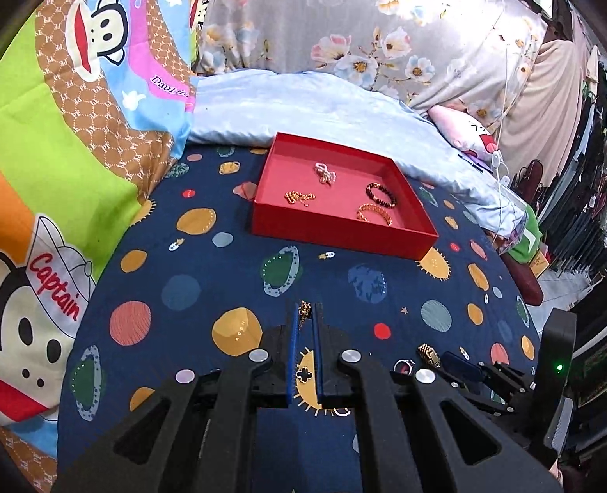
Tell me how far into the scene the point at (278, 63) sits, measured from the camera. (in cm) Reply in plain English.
The picture puts the point at (278, 63) at a depth of 92.1 cm.
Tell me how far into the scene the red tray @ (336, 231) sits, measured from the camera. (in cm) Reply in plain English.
The picture puts the red tray @ (336, 231) at a depth of 27.9 cm.
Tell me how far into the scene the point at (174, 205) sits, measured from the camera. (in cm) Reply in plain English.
The picture puts the point at (174, 205) at a depth of 29.7 cm.
